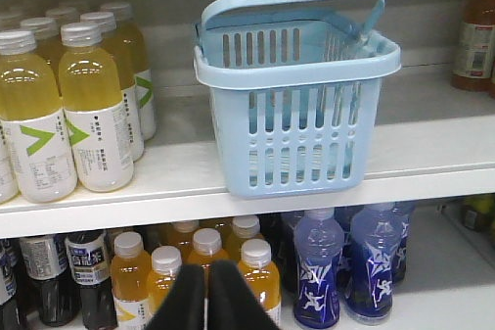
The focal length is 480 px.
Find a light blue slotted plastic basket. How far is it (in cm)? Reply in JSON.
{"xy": [292, 74], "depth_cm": 43.2}
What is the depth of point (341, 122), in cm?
47.8
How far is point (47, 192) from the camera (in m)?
0.535
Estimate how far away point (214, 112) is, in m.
0.500
